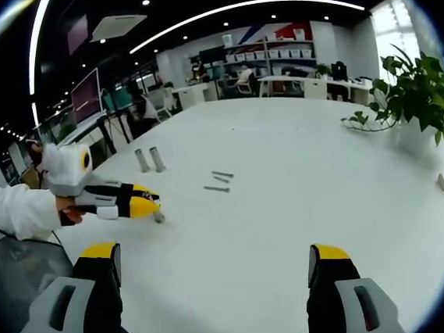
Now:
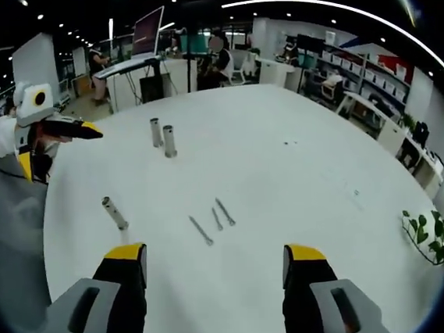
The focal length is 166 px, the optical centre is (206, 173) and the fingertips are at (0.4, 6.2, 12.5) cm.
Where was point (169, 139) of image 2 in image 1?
[157, 156]
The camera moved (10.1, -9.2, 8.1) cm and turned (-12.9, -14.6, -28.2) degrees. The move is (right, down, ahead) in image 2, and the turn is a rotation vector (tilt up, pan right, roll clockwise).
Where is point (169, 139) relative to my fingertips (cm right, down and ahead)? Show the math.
Same point in image 1: (157, 156)
Lens distortion: small
Without the rotation = (157, 156) rotated by (12.9, 14.6, 28.2) degrees = (221, 107)
Parallax in x = 221 - 169 = 52 px
Pixels from centre = 221 - 206 = 15 px
Depth = (focal length * move right - pixels from centre * move ahead) / parallax = (166 * 10.1 - 15 * 8.1) / 52 = (1676.6 - 121.5) / 52 = 1555.1 / 52 = 29.9 cm
Right of the camera: about -7.0 cm
Down from the camera: about -6.4 cm
Offset = (right, down, depth) - fingertips = (-7.0, -6.4, 29.9) - (0.4, 6.2, 12.5) = (-7.4, -12.6, 17.4) cm
Would closing now pinch that exact spot? no
